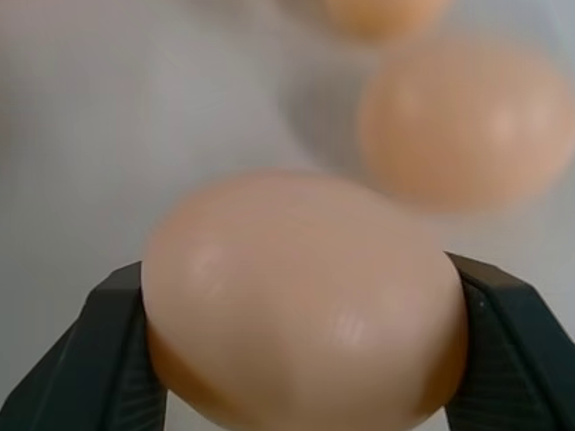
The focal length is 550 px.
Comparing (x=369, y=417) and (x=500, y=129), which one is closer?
(x=369, y=417)

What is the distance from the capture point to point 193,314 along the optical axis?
0.072 m

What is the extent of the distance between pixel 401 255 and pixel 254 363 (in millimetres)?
25

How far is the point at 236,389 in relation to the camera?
0.071 metres

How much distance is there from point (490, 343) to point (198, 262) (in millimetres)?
40

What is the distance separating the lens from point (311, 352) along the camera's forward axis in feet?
0.227

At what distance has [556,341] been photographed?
0.068 meters

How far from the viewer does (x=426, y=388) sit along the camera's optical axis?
0.240 feet

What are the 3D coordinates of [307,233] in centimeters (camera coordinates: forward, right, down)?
(7.6, 0.3, 0.3)

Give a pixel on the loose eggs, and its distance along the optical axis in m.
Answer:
(303, 306), 0.070 m

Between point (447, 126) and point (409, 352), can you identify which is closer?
point (409, 352)

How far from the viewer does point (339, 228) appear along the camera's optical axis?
0.078 m

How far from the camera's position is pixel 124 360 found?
64mm

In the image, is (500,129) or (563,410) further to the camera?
(500,129)

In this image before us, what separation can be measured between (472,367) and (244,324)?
0.032 metres

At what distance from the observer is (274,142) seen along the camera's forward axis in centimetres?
14.4

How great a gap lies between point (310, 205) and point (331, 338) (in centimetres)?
2.0

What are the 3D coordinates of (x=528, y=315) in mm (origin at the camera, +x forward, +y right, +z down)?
(71, 31, 13)
